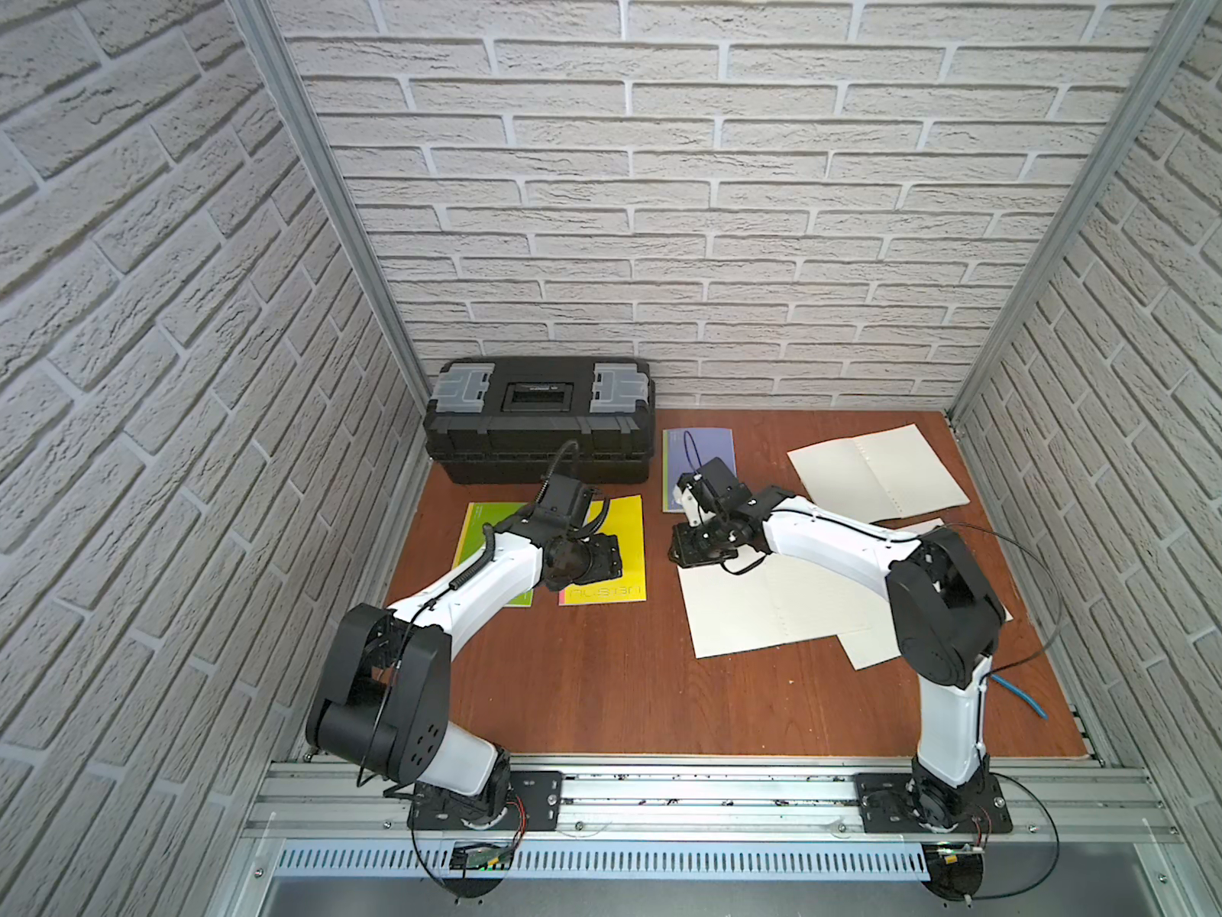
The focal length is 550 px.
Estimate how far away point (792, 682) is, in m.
0.866
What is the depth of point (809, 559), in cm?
64.0
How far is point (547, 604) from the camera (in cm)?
94.2
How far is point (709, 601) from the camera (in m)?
0.947
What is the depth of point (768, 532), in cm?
66.5
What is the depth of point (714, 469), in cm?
75.5
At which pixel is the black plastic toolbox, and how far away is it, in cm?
(497, 419), 97.1 cm
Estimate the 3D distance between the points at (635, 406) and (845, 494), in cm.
45.1
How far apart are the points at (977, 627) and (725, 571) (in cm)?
34.8
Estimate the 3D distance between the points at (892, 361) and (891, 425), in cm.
14.3
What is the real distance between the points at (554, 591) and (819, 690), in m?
0.438
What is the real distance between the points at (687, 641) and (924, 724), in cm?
37.9
